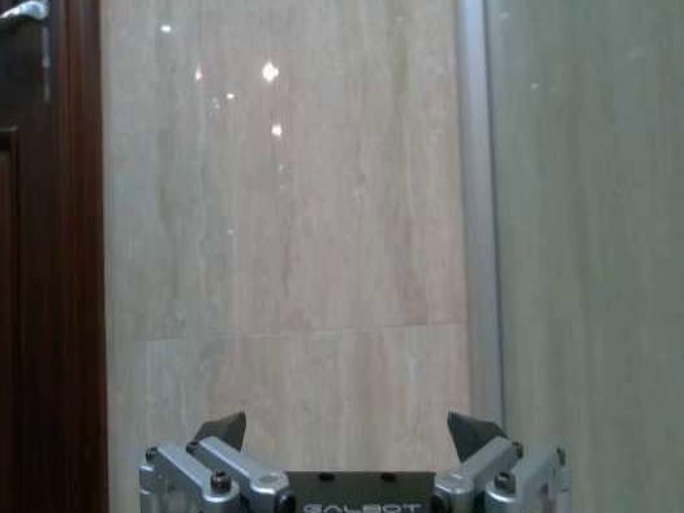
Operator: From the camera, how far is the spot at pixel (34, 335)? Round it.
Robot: Somewhere near 0.66 metres.
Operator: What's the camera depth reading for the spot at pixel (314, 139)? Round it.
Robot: Around 0.60 metres.
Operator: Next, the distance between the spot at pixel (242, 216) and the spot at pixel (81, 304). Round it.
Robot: My estimate is 0.23 metres.
